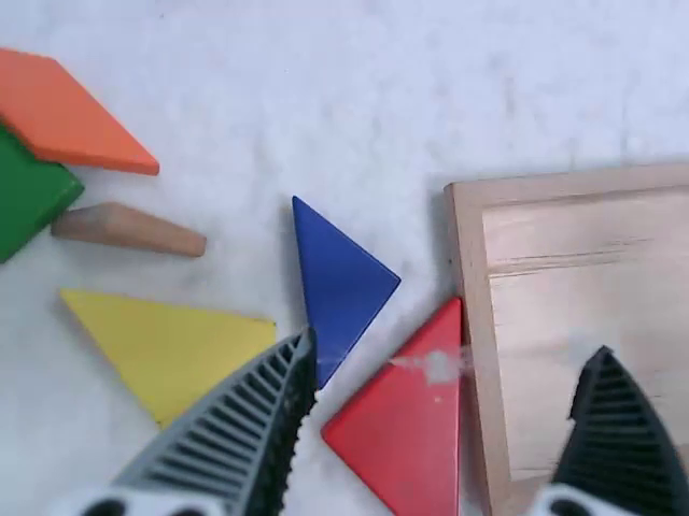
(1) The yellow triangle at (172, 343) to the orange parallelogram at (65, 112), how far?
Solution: Close to 3.1 in.
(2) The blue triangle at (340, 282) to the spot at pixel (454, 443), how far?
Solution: Close to 2.6 in.
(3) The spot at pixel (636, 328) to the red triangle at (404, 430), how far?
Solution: Close to 3.9 in.
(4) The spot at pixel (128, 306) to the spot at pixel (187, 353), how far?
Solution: Close to 0.9 in.
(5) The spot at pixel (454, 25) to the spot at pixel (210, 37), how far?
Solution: Close to 3.6 in.
